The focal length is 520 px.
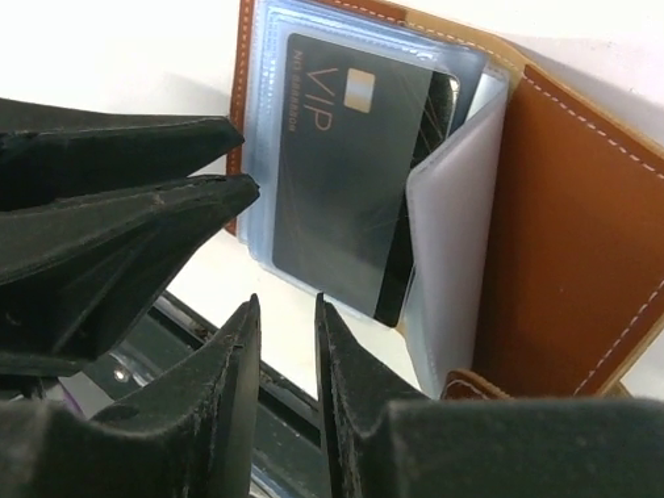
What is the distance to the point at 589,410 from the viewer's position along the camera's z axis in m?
0.035

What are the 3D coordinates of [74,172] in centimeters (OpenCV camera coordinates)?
(-7.8, -2.3, 15.2)

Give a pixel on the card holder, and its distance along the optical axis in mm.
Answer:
(594,256), 119 mm

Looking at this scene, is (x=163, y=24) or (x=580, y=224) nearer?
(x=580, y=224)

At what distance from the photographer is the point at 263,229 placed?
18.9cm

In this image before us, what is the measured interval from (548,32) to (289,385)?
18.7cm

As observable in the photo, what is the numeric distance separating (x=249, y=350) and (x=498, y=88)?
88 mm

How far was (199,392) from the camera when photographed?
0.272 ft

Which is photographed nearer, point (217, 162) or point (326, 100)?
point (326, 100)

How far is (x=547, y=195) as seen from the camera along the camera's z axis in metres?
0.126

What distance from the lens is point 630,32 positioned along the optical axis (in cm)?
11.4

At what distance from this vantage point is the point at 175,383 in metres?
0.087

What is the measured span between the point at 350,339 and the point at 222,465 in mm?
36

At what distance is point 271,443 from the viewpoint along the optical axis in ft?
0.941

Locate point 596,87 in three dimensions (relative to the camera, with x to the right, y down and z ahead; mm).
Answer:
(62, -38, 122)

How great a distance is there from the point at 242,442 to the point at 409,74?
0.099m

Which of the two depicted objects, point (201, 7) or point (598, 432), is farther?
point (201, 7)

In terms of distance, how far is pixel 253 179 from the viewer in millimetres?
168
